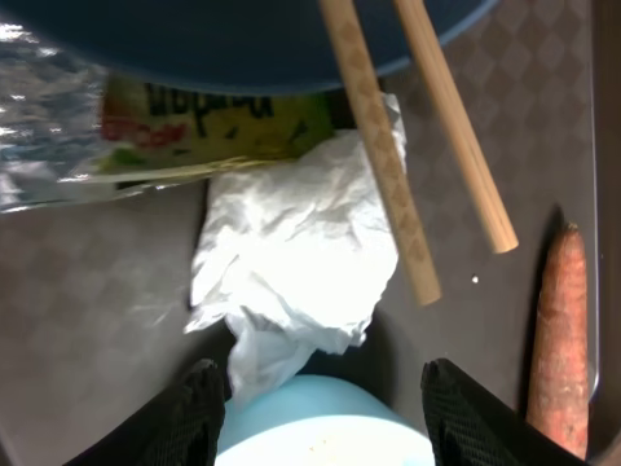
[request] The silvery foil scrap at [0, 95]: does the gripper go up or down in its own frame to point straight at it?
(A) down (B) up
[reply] (B) up
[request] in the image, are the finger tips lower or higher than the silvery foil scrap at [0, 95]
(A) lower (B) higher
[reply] (A) lower
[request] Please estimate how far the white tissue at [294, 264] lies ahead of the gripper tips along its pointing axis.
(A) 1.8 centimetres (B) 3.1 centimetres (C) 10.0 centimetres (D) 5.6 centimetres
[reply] (D) 5.6 centimetres
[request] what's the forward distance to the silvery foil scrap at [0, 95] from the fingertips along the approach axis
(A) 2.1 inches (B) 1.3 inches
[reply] (A) 2.1 inches
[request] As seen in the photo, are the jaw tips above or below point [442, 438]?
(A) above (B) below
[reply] (A) above
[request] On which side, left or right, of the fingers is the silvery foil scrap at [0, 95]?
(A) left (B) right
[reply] (A) left
